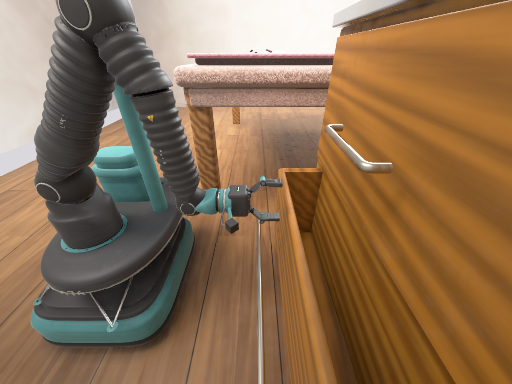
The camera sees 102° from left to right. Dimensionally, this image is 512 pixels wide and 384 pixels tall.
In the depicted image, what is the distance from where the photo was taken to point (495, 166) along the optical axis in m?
0.20

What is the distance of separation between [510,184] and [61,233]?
85.3 cm

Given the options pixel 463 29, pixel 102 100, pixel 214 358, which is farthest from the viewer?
pixel 214 358

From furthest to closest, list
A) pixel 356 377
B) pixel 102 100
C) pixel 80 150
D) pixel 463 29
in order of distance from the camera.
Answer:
pixel 356 377, pixel 80 150, pixel 102 100, pixel 463 29

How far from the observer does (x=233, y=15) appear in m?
3.11

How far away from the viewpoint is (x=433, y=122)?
10.66 inches

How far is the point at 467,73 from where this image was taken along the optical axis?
0.23 meters

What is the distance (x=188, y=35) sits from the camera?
10.639 feet

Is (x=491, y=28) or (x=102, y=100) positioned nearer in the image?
(x=491, y=28)

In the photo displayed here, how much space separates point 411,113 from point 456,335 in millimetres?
289

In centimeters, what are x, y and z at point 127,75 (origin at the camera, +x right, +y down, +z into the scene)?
(-21.8, -19.8, 35.5)

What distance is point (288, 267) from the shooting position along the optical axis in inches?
21.47

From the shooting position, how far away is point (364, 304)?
476mm

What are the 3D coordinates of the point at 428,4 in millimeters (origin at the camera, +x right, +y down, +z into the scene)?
(247, -269, 300)

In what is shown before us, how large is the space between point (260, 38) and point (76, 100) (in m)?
3.65

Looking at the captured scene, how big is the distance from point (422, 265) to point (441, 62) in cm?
26.4

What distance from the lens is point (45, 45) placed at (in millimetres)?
2442

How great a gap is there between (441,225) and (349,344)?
466 millimetres

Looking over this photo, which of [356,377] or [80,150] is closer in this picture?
[80,150]

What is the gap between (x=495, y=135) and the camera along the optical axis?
201 millimetres

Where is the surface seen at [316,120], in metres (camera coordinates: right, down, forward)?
(0.877, -1.036, 3.032)

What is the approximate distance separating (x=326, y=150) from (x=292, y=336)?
52.9 cm

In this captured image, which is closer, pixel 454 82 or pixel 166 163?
pixel 454 82
